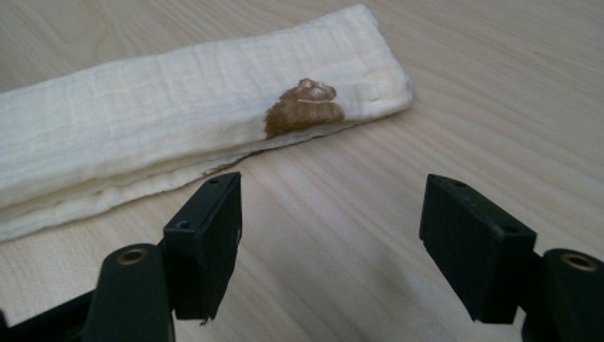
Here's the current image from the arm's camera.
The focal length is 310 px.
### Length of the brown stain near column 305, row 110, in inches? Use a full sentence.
The maximum extent of the brown stain near column 305, row 110 is roughly 1.4in.

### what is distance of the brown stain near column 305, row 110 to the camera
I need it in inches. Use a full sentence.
The brown stain near column 305, row 110 lies at roughly 5.9in from the camera.

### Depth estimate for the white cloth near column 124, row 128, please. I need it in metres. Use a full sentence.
The camera is separated from the white cloth near column 124, row 128 by 0.154m.

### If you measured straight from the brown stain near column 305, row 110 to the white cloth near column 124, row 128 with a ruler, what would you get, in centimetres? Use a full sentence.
distance from the brown stain near column 305, row 110 to the white cloth near column 124, row 128 is roughly 9.1cm

